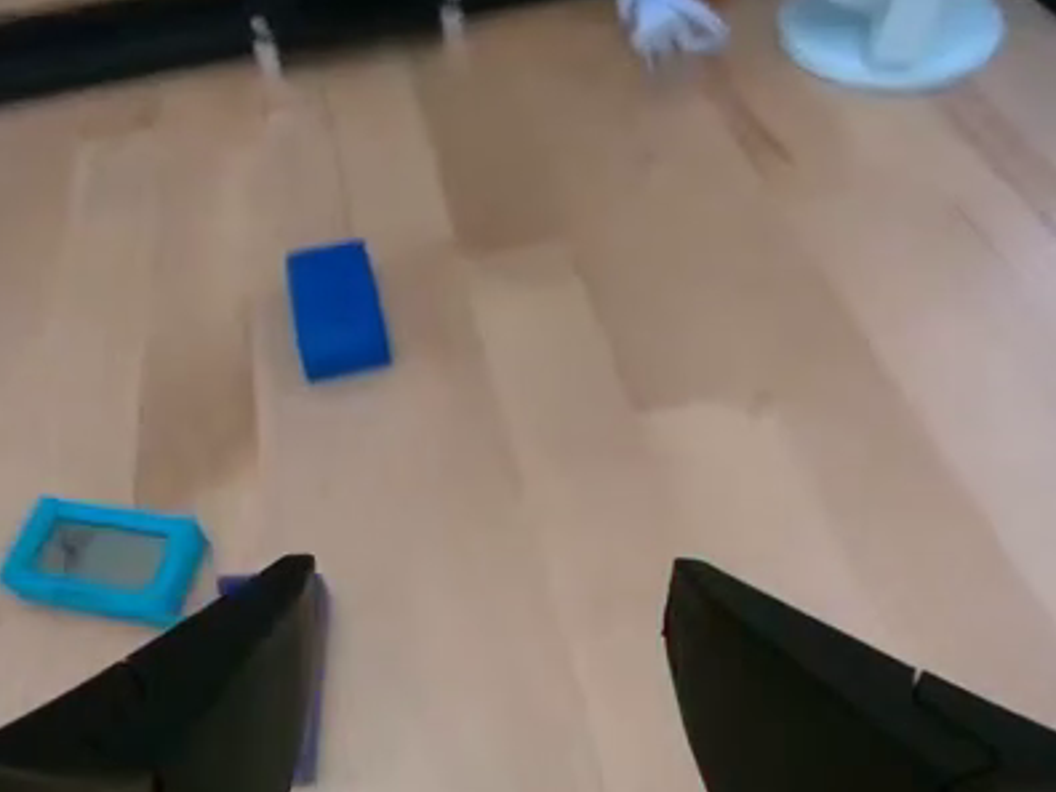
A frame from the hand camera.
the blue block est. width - 37 mm
